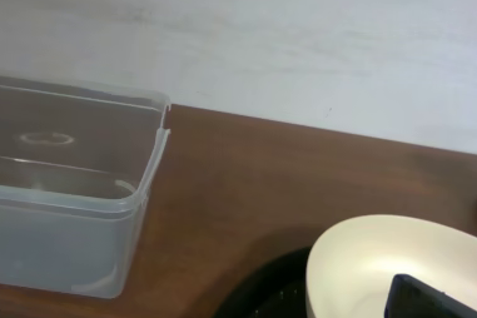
gripper advance to level with the round black tray located at [262, 308] (cm) = 15.0
the round black tray located at [262, 308] vert. offset from the tool axis, wrist cam (cm) = 16.4 down
the round black tray located at [262, 308] lateral side relative to the gripper = right
